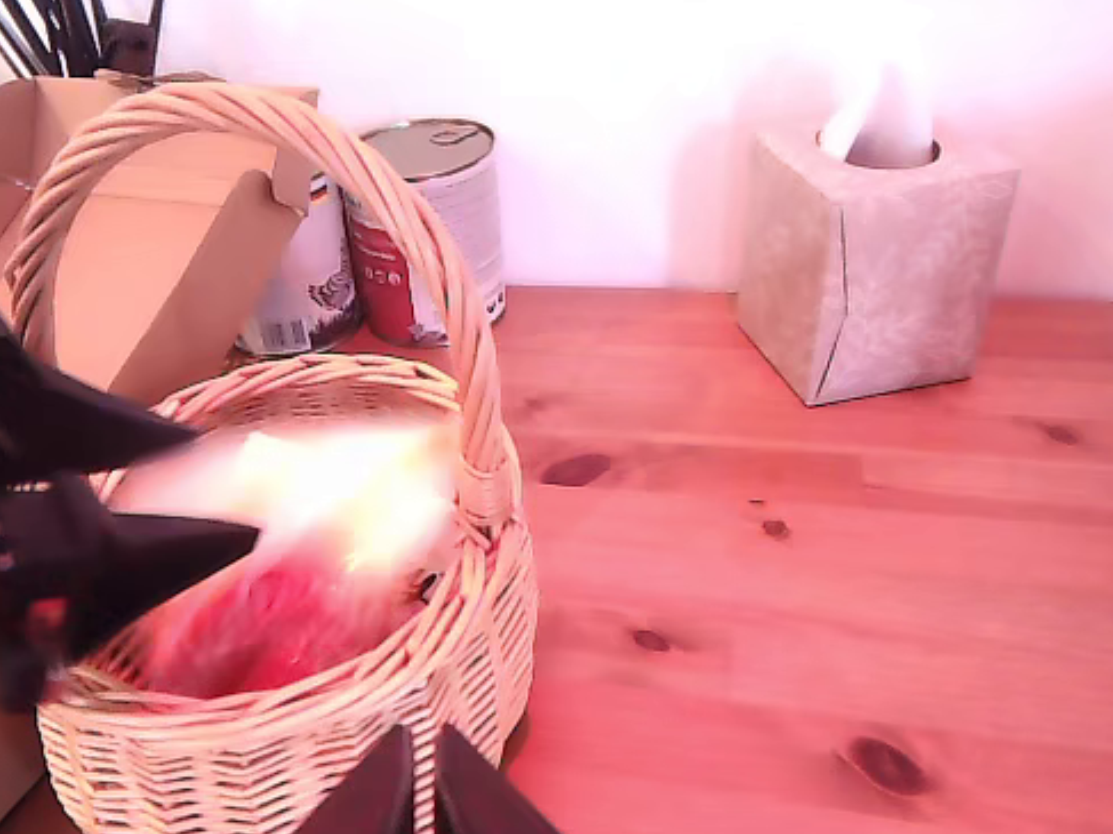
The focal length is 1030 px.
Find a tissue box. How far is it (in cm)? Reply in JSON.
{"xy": [869, 263], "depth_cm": 53.6}
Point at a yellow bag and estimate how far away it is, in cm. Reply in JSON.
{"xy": [311, 478], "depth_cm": 41.3}
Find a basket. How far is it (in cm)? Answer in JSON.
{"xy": [277, 787], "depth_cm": 32.3}
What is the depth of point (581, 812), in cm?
39.9
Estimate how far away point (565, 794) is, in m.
0.407
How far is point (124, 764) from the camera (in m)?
0.329
